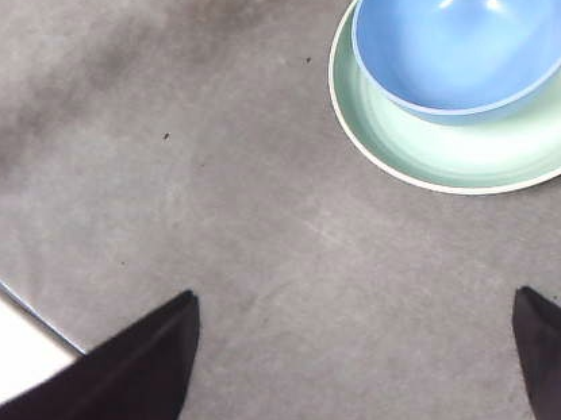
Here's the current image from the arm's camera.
Q: How far to the left or right of where the gripper is pointing is the green plate at pixel 521,150?
A: Right by 0.103 m
Q: Say whether the arm needs to shift left or right to align with the blue bowl at pixel 457,46.
A: Right
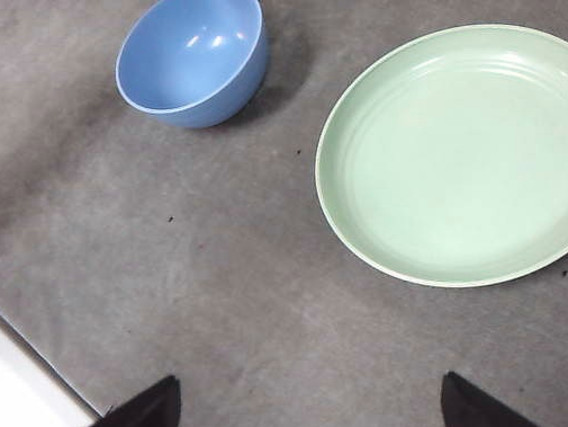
Q: How far to the left or right of where the gripper is pointing is the green plate at pixel 475,152?
A: Right by 0.117 m
Q: Say whether the arm needs to shift left or right to align with the blue bowl at pixel 192,56.
A: Left
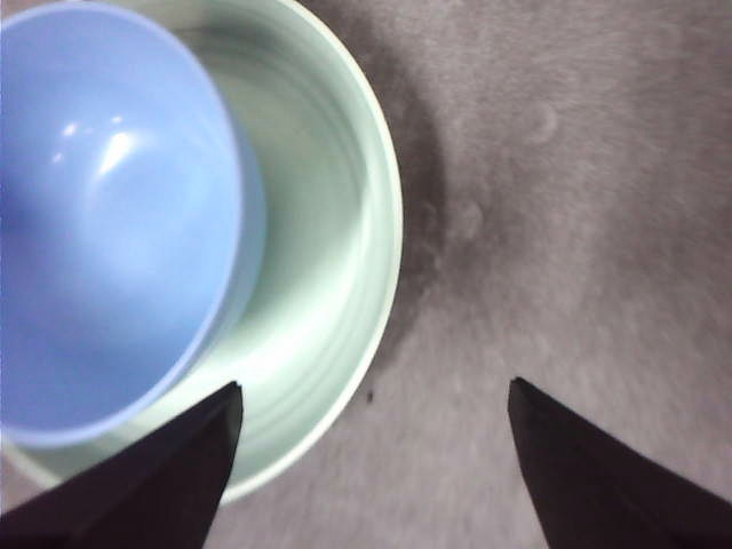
Q: How far to the left or right of where the gripper is pointing is the green plate at pixel 301,349?
A: Left by 0.029 m
Q: Say whether the arm needs to shift left or right to align with the blue bowl at pixel 133,200.
A: Left
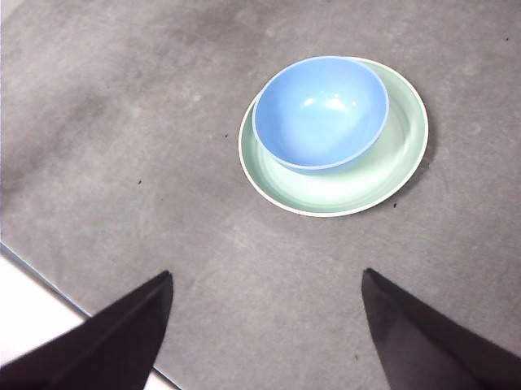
Q: How far to the left or right of where the gripper is pointing is the blue bowl at pixel 321,111?
A: Right by 0.065 m
Q: Say whether the arm needs to shift left or right to align with the green plate at pixel 344,192.
A: Right
